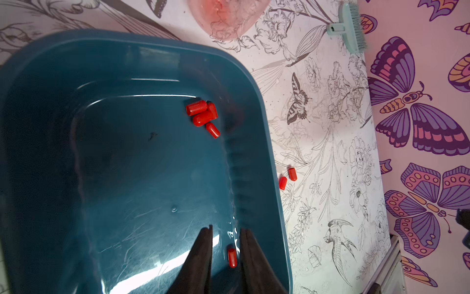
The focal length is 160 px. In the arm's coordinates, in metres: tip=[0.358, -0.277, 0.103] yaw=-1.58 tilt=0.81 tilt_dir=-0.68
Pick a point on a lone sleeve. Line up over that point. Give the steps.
Lone sleeve: pixel (231, 257)
Where the gripper would land: (180, 208)
Error right in the image ≈ 0.062 m
Error up in the image ≈ -0.057 m
Image right, in the arm's axes = (cos(yaw), sin(yaw)) = (cos(-1.58), sin(-1.58)) = (-0.009, -1.000)
Image up, in the arm's axes = (-sin(yaw), cos(yaw)) = (1.000, -0.009)
Move = error right × image right + error up × image up = 0.062 × (-0.009, -1.000) + (-0.057) × (1.000, -0.009) = (-0.058, -0.061) m
Target = tip + move = (0.358, -0.277) + (-0.058, -0.061) = (0.300, -0.338) m
Length of the move = √((-0.058)² + (-0.061)²) = 0.084 m
Lined up before the move (within 0.02 m)? 0.084 ≥ 0.02, so no
